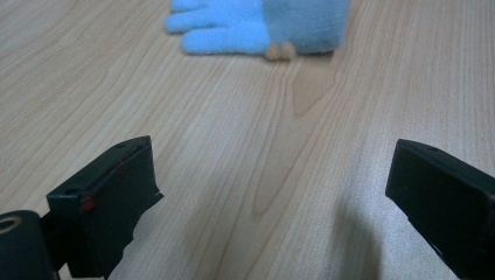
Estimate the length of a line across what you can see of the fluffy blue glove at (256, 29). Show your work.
True span ≈ 12.2 cm
Opposite edges: (167, 29), (344, 29)
Apparent span = 344 - 167 = 177 px
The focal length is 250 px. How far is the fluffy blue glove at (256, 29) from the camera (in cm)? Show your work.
Depth = focal length · true span / apparent span = 250 · 12.2 / 177 = 17.2 cm
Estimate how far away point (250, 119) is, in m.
0.140
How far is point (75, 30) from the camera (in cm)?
19.9
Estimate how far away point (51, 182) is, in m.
0.129
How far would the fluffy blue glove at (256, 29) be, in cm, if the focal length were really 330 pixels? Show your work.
Depth = focal length · true span / apparent span = 330 · 12.2 / 177 = 22.7 cm
